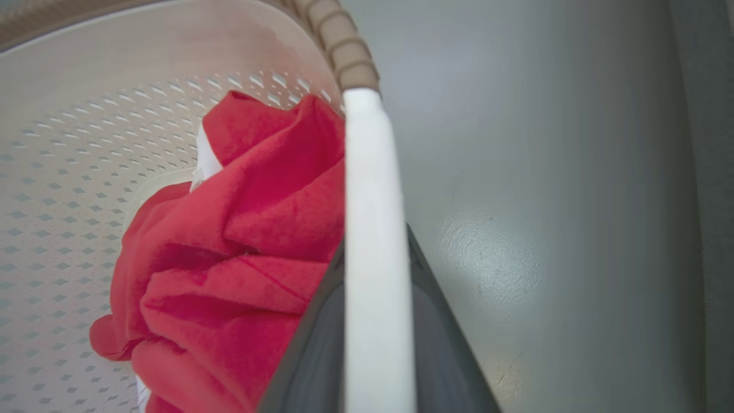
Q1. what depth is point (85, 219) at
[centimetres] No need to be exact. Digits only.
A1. 22

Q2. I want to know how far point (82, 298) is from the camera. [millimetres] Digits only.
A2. 219

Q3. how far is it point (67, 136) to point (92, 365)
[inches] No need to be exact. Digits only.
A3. 7

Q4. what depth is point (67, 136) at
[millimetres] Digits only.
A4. 192

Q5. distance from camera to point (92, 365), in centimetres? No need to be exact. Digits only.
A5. 21

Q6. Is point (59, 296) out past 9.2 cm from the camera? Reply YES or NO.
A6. YES

